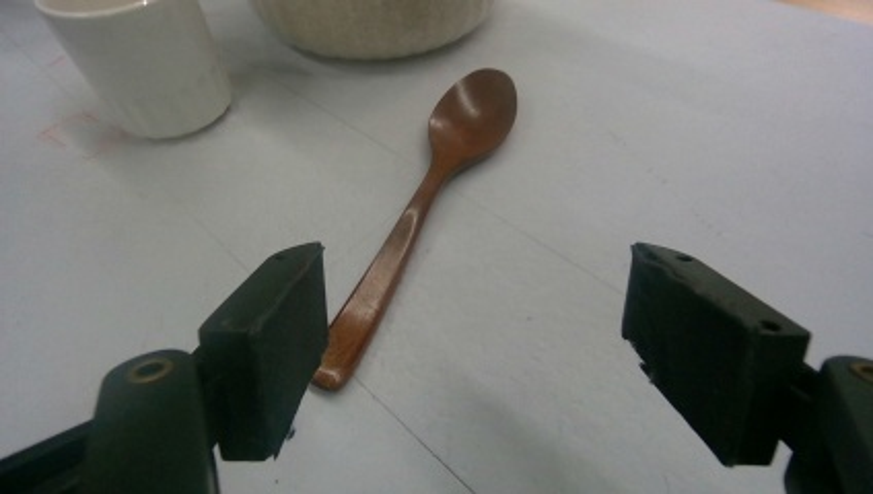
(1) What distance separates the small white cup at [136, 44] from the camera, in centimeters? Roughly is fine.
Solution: 20 centimeters
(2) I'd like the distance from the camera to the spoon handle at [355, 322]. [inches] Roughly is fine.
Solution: 7 inches
